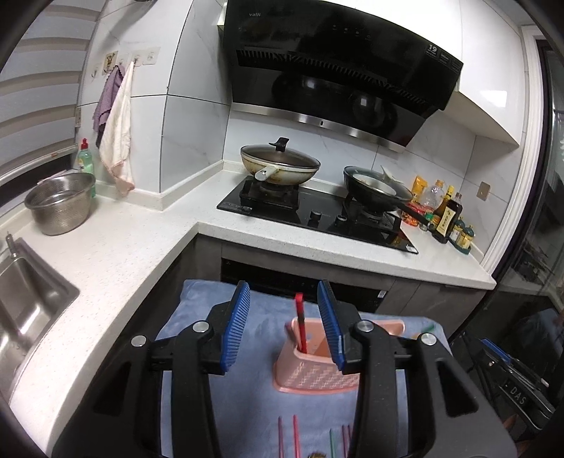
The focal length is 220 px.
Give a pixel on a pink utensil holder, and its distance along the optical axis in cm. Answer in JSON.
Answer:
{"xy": [314, 373], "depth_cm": 25.0}

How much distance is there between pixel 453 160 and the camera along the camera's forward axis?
0.953m

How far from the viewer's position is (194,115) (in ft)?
2.140

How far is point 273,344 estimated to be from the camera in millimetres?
379

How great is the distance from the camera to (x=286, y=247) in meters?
0.617

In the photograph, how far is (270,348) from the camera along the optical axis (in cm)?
36.8

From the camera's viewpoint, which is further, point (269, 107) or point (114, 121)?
point (269, 107)

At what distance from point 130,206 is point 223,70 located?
66.4 centimetres

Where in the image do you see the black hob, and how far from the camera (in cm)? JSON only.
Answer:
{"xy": [317, 215], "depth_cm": 73.0}

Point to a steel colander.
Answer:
(60, 203)

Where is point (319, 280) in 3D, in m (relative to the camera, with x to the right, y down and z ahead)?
(0.120, 0.169, 0.692)

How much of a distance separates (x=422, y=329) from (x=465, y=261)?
1.975ft

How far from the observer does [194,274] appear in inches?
27.45

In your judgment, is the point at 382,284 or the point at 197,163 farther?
the point at 197,163

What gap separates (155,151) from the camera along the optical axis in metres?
0.526

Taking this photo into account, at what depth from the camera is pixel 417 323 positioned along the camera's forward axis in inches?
18.60

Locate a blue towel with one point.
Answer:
[197,317]

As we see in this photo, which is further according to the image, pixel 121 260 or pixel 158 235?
pixel 158 235

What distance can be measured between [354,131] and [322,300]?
39.63 inches

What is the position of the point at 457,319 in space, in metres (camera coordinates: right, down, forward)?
(0.883, 0.457, 0.757)

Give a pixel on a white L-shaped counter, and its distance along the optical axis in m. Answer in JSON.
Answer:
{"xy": [123, 254], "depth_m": 0.402}

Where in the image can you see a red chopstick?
[300, 322]

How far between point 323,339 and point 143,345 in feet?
0.958
